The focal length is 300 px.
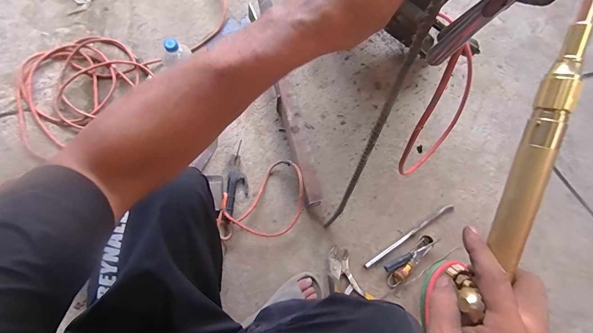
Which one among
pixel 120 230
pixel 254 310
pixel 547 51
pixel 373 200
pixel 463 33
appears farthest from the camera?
pixel 547 51

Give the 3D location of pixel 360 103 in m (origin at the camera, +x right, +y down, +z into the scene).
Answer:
(0.211, -0.206, 0.987)

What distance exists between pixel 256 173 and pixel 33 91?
2.273 ft

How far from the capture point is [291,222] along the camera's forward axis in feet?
2.811

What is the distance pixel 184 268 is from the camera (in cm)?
48.7

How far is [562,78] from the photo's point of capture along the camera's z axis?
0.766 ft

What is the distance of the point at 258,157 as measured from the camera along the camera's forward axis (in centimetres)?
91.3

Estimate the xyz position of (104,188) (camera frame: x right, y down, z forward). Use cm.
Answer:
(-17.4, 2.0, 26.8)

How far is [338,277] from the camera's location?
2.706 feet

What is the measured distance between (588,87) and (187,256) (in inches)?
53.27

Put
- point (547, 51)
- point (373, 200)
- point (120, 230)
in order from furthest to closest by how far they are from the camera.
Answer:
point (547, 51)
point (373, 200)
point (120, 230)

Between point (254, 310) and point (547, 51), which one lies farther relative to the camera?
point (547, 51)

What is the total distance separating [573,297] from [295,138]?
0.899 meters

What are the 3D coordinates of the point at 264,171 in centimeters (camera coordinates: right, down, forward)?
(-9.8, 1.6, 89.8)

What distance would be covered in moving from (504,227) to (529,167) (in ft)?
0.179

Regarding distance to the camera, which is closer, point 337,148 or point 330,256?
point 330,256

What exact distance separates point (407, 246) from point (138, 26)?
112.0 centimetres

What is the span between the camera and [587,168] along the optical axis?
95.7 cm

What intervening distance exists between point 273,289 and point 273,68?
70.4 cm

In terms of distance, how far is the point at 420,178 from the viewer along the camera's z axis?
3.102 feet

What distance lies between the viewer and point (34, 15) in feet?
3.076

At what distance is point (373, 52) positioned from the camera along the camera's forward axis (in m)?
1.034

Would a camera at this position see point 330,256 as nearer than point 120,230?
No
